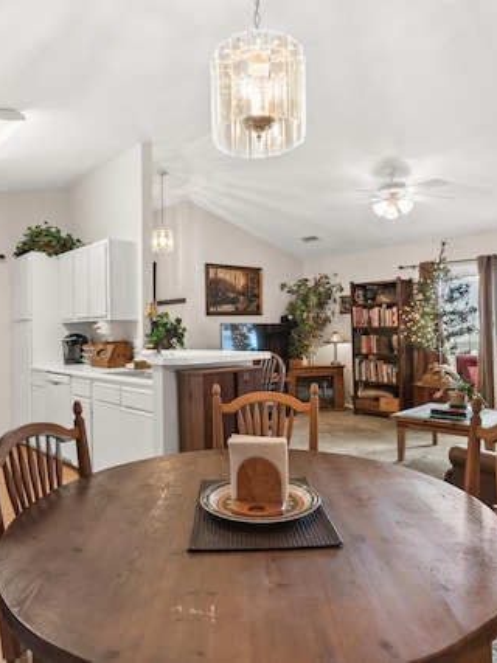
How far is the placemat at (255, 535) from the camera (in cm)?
113.6
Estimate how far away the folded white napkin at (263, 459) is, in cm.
124.8
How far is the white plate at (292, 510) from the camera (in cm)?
130.4
